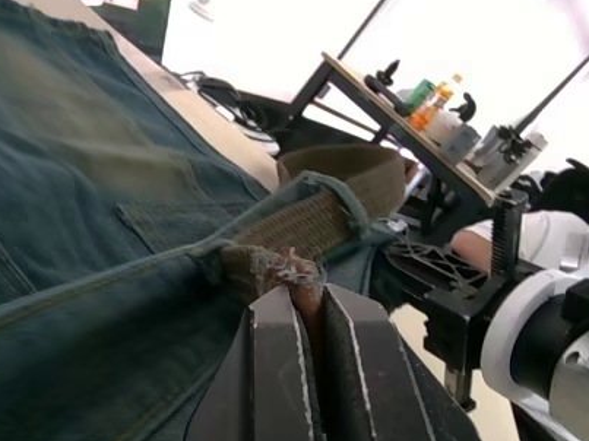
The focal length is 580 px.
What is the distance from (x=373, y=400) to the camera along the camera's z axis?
0.065 meters

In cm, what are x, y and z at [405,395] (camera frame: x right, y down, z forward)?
(1.3, 2.0, 6.6)

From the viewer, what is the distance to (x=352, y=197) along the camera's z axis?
0.324 m

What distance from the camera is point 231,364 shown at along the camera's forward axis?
0.071m

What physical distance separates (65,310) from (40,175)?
0.433 ft

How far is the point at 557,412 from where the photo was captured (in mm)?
256

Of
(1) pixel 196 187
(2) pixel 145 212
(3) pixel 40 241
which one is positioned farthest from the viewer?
(1) pixel 196 187

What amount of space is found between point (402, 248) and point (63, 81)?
26.4 centimetres

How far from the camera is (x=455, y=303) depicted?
29.5cm

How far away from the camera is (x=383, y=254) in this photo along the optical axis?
32.5 centimetres

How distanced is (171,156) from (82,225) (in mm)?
157

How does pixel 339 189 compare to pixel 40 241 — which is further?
pixel 339 189

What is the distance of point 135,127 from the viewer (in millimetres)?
425

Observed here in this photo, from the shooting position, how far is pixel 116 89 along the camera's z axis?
464 mm

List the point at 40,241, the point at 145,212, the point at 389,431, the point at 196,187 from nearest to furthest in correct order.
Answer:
the point at 389,431, the point at 40,241, the point at 145,212, the point at 196,187

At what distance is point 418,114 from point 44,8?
1.392m

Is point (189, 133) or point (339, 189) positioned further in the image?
point (189, 133)

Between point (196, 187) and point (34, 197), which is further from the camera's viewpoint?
point (196, 187)

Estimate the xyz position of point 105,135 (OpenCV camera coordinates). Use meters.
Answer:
(-0.125, -0.057, 0.381)

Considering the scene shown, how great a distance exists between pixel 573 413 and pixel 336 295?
0.682ft

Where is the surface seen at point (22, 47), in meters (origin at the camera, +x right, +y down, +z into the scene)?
(-0.191, -0.122, 0.402)

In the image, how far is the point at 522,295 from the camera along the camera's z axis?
28.1cm
